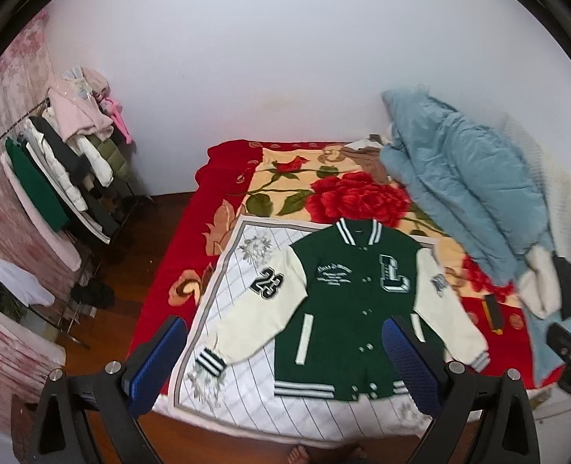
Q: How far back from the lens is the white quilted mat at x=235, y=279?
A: 79.2 centimeters.
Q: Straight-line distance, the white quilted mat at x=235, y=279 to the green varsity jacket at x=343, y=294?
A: 36.5 centimeters
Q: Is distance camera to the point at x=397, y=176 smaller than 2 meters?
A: Yep.
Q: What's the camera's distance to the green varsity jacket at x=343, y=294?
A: 72.2 centimeters, roughly.
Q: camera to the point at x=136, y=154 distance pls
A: It's about 145.7 centimeters away.
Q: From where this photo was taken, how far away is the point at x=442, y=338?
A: The point at x=442, y=338 sits about 59.3 centimeters away.
